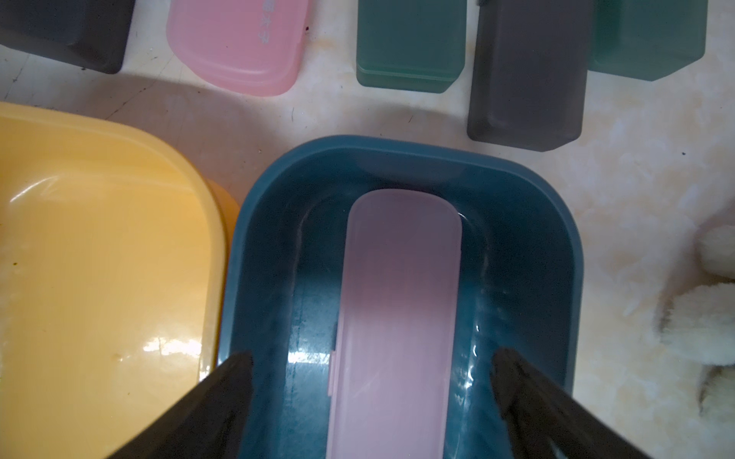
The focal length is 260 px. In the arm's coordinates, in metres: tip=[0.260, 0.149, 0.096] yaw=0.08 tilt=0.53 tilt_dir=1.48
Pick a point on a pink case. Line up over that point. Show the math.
Pink case: pixel (391, 357)
Spot straight below the gripper: (365, 318)
Error right in the picture ≈ 0.017 m
Error up in the picture ≈ -0.023 m
Picture right, in the arm's axes = (cos(yaw), sin(yaw)) = (cos(0.08), sin(0.08)) = (0.997, 0.080)
Picture up, in the arm's axes = (-sin(yaw), cos(yaw)) = (-0.080, 0.997)
Move = error right × picture right + error up × picture up = 0.017 × (0.997, 0.080) + (-0.023) × (-0.080, 0.997) = (0.019, -0.022) m
Goal = tip + move = (0.260, 0.149) + (0.019, -0.022) = (0.279, 0.127) m
Length of the move = √(0.019² + (-0.022)²) = 0.029 m
Lined up to begin with (within 0.02 m)? 0.029 ≥ 0.02, so no
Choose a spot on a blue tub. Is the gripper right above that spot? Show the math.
Blue tub: pixel (521, 246)
Spot straight below the gripper: (365, 318)
Error right in the picture ≈ 0.097 m
Error up in the picture ≈ 0.044 m
Picture right, in the arm's axes = (cos(yaw), sin(yaw)) = (cos(0.08), sin(0.08)) = (0.997, 0.080)
Picture up, in the arm's axes = (-sin(yaw), cos(yaw)) = (-0.080, 0.997)
Move = error right × picture right + error up × picture up = 0.097 × (0.997, 0.080) + 0.044 × (-0.080, 0.997) = (0.093, 0.052) m
Goal = tip + move = (0.260, 0.149) + (0.093, 0.052) = (0.353, 0.201) m
Length of the move = √(0.093² + 0.052²) = 0.107 m
Lined up (within 0.02 m)? 0.107 ≥ 0.02, so no
